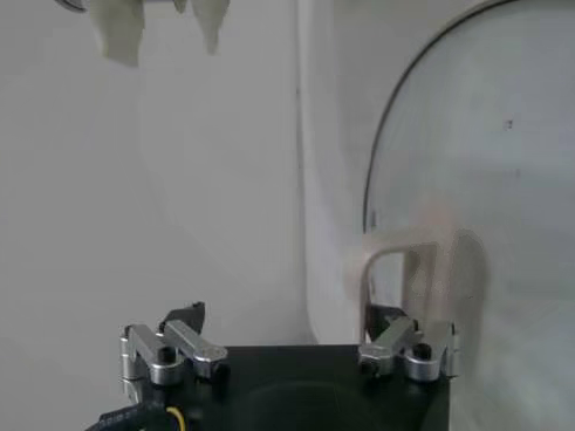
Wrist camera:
The depth at the spot at column 389, row 228 is 302 mm.
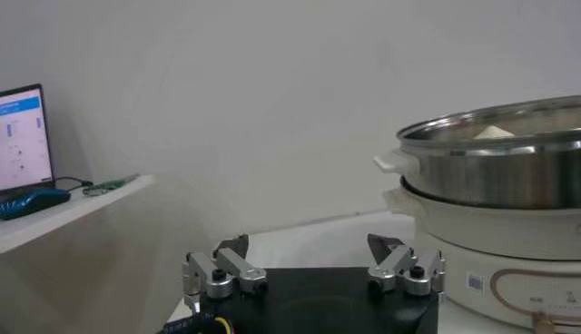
The depth at the steamer near column 495, row 162 is 287 mm.
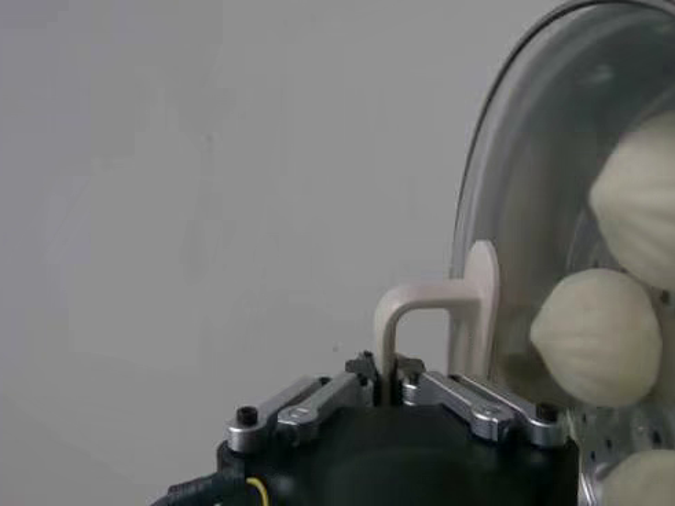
The depth at the spot at column 549, row 338 is 259 mm.
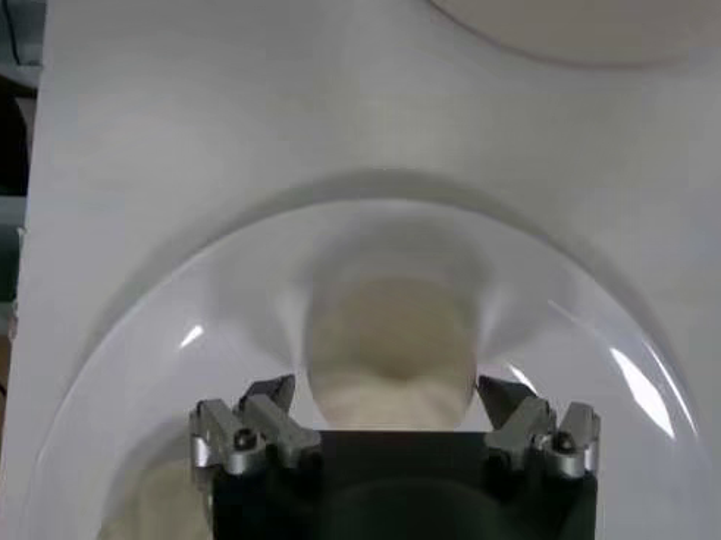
The depth at the bun near column 389, row 352 is 226 mm.
